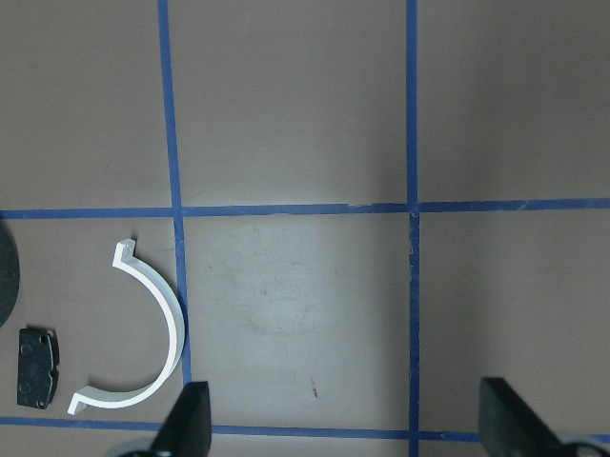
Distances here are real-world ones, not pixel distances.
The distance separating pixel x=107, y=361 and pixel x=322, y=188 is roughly 30.3 cm.
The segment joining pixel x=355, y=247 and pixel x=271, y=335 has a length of 13.0 cm.
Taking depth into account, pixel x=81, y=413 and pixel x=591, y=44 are 64.4 cm apart.
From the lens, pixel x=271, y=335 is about 46.4 cm away.
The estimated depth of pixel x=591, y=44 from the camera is 40.0 cm.
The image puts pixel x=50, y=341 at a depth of 48.3 cm.
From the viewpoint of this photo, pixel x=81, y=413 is 49.7 cm away.
